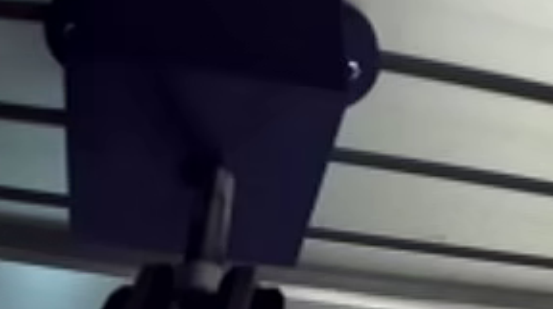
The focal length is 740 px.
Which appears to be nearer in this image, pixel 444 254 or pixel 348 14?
pixel 348 14

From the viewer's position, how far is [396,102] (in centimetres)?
28.0

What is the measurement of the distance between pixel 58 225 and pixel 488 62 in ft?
0.674

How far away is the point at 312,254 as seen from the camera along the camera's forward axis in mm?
345

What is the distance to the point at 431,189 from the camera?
312mm

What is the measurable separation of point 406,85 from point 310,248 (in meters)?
0.103

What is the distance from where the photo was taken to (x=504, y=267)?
35.1 centimetres

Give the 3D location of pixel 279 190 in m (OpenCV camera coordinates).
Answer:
(0.001, 0.011, 0.213)

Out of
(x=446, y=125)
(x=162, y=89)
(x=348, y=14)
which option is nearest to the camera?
(x=162, y=89)

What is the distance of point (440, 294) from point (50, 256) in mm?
191

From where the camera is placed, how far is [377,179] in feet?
1.013

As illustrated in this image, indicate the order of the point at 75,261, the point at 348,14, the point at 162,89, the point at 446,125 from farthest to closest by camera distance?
the point at 75,261
the point at 446,125
the point at 348,14
the point at 162,89

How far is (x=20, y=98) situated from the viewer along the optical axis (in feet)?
0.923

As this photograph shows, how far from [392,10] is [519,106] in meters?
0.069

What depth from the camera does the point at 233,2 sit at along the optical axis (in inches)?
8.28

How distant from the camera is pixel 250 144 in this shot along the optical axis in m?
0.202

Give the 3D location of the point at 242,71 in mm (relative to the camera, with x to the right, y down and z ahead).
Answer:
(-9, -21, 188)

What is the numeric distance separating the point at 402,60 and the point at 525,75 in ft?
0.155

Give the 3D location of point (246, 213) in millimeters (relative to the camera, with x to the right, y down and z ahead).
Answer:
(-9, 18, 220)

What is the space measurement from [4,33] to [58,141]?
56 mm

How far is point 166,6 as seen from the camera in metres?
0.203

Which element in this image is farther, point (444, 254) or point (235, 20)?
point (444, 254)

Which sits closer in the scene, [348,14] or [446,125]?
[348,14]
